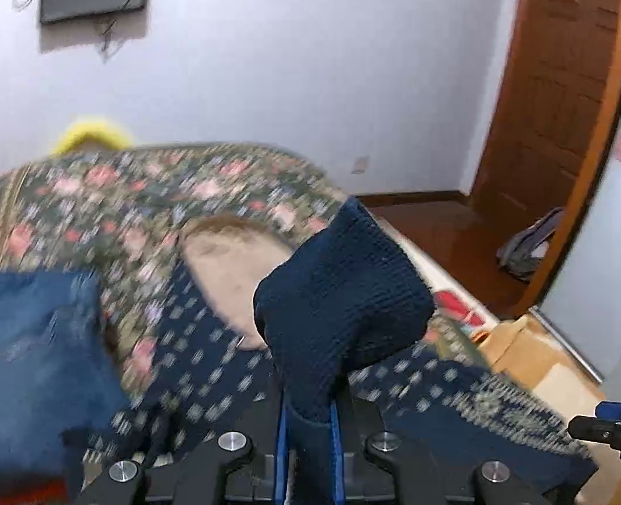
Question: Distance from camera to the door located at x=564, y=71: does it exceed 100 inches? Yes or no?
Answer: no

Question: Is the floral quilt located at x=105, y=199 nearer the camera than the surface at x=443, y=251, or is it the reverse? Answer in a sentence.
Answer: From the camera's viewpoint, the closer of the floral quilt located at x=105, y=199 and the surface at x=443, y=251 is the floral quilt located at x=105, y=199.

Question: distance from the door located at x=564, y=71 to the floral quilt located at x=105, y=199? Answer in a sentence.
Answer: A string stretched from the door located at x=564, y=71 to the floral quilt located at x=105, y=199 would measure 2055 millimetres.

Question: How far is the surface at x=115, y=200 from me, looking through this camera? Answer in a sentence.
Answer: The surface at x=115, y=200 lies at roughly 536 millimetres from the camera.

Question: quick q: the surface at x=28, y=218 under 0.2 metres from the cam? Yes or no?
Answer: no

